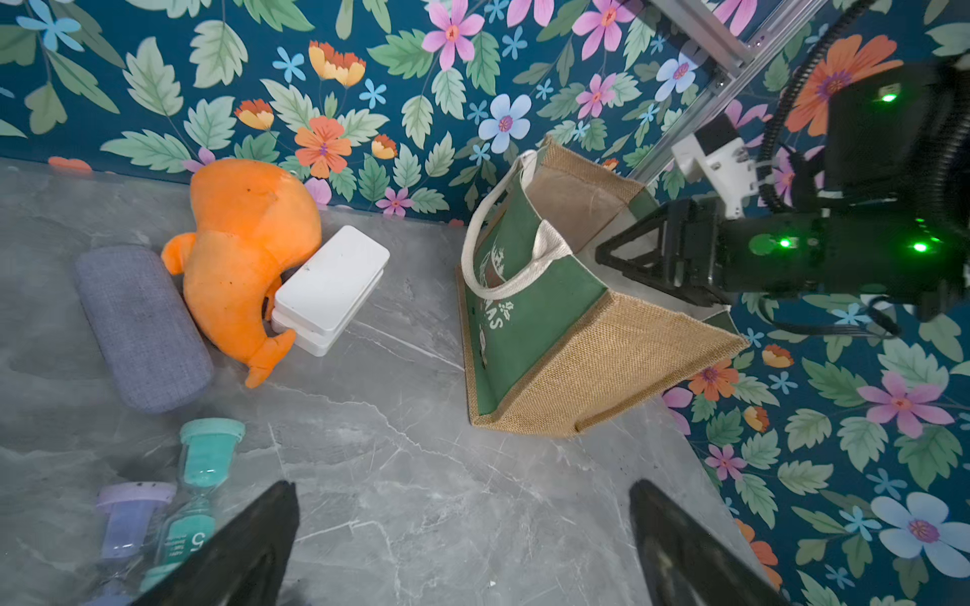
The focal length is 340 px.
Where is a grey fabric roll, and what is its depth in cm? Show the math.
Position in the image: (153, 348)
Edges: (110, 247), (178, 406)
Size in the image = √((178 − 110)² + (406 − 247)²) = 173 px
Actual size ≈ 15.3 cm
Depth = focal length × actual size ÷ size in the image = 340 × 15.3 ÷ 173 = 30.1 cm
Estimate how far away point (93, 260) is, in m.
0.289
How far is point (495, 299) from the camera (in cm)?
35.8
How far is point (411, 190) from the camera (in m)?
0.546
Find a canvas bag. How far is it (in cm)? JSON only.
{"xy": [574, 350], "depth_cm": 30.5}
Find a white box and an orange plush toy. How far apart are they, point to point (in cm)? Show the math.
White box: at (321, 297), depth ≈ 35.2 cm
Orange plush toy: at (257, 217), depth ≈ 33.1 cm
Difference across the image ≈ 9.0 cm
Depth difference = 35.2 − 33.1 = 2.1 cm
Total distance = √(difference across the image² + depth difference²) = √(9.0² + 2.1²) = 9.2 cm
